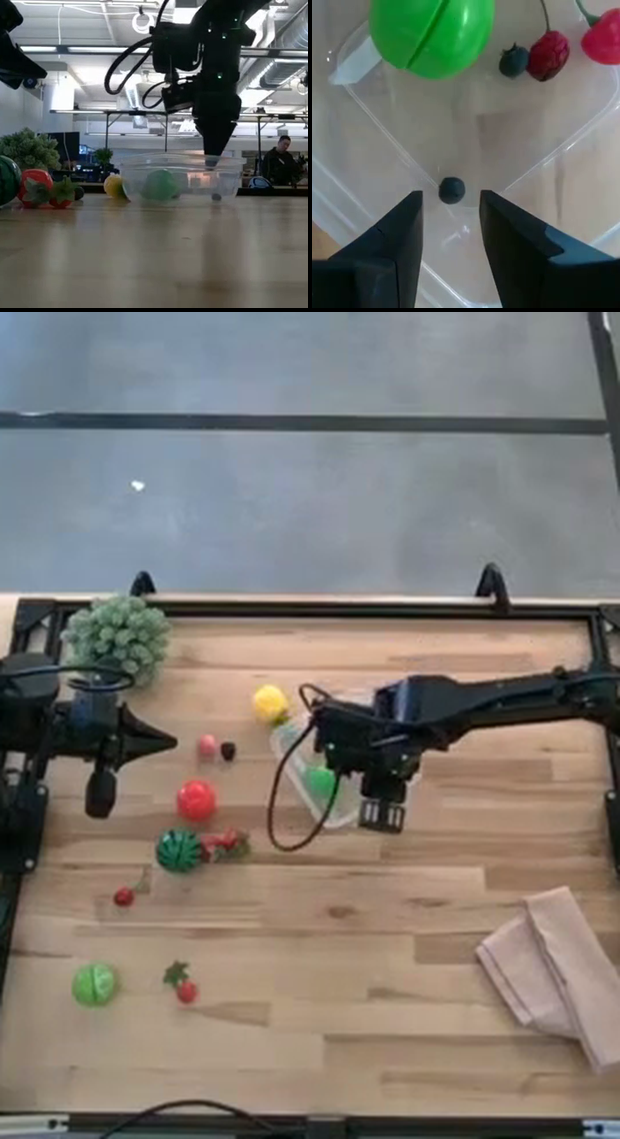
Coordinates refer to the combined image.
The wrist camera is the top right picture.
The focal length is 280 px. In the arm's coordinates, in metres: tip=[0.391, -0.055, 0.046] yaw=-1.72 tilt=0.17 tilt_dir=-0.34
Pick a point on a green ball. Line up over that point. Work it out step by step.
Green ball: at (431, 31)
Where the gripper would land: (441, 168)
Error right in the image ≈ -0.008 m
Error up in the image ≈ 0.066 m
Image right, in the arm's axes = (cos(yaw), sin(yaw)) = (cos(-1.72), sin(-1.72)) = (-0.149, -0.989)
Image up, in the arm's axes = (-sin(yaw), cos(yaw)) = (0.989, -0.149)
Move = error right × image right + error up × image up = -0.008 × (-0.149, -0.989) + 0.066 × (0.989, -0.149) = (0.066, -0.002) m
New position = tip + move = (0.391, -0.055) + (0.066, -0.002) = (0.457, -0.057) m
Distance to move = √(0.066² + (-0.002)²) = 0.066 m
Already lined up (within 0.02 m)? 0.066 ≥ 0.02, so no
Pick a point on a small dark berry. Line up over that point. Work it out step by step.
Small dark berry: at (450, 188)
Where the gripper would land: (441, 168)
Error right in the image ≈ 0.006 m
Error up in the image ≈ -0.011 m
Image right, in the arm's axes = (cos(yaw), sin(yaw)) = (cos(-1.72), sin(-1.72)) = (-0.149, -0.989)
Image up, in the arm's axes = (-sin(yaw), cos(yaw)) = (0.989, -0.149)
Move = error right × image right + error up × image up = 0.006 × (-0.149, -0.989) + (-0.011) × (0.989, -0.149) = (-0.012, -0.004) m
New position = tip + move = (0.391, -0.055) + (-0.012, -0.004) = (0.379, -0.059) m
Distance to move = √((-0.012)² + (-0.004)²) = 0.013 m
Already lined up (within 0.02 m)? 0.013 < 0.02, so yes
